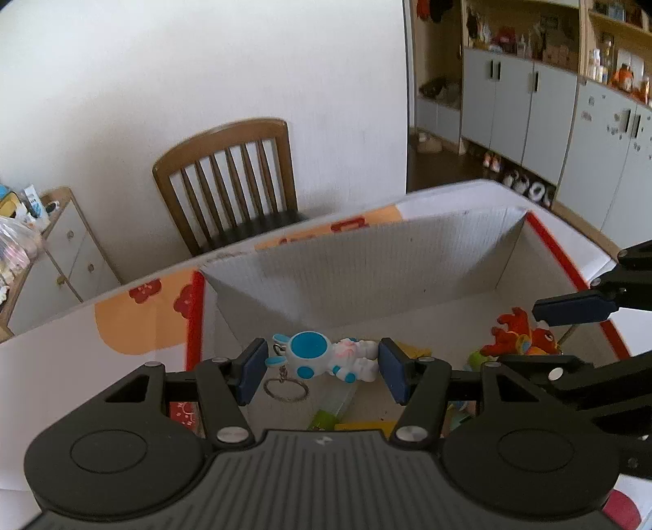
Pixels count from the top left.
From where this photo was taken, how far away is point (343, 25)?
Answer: I'd estimate 77.2 cm.
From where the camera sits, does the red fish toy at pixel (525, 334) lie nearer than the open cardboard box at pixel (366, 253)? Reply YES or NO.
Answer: YES
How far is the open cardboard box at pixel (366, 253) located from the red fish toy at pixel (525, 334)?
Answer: Looks like 12.7 cm.
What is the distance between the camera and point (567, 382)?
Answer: I'd estimate 8.4 cm.
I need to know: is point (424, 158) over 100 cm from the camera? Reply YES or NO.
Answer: YES
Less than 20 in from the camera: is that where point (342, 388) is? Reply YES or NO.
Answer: YES
